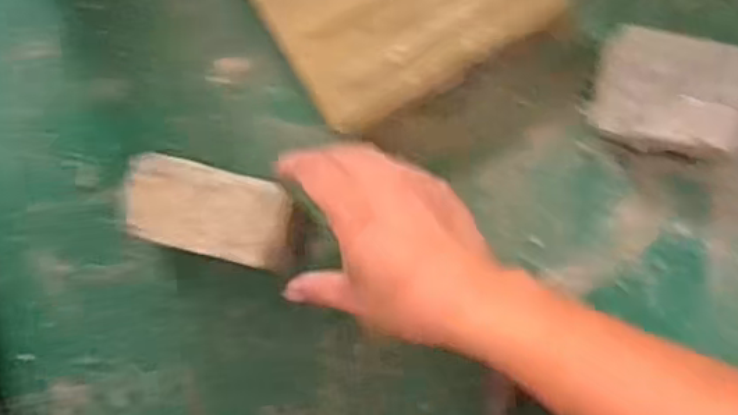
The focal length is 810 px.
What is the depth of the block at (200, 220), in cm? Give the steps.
Edge pixels: (121, 192), (297, 235)
Physical span ≈ 11.2 cm
Span in the image = √((297 - 121)² + (235 - 192)²) = 181 px
Depth = focal length · physical span / span in the image = 810 · 11.2 / 181 = 50.1 cm
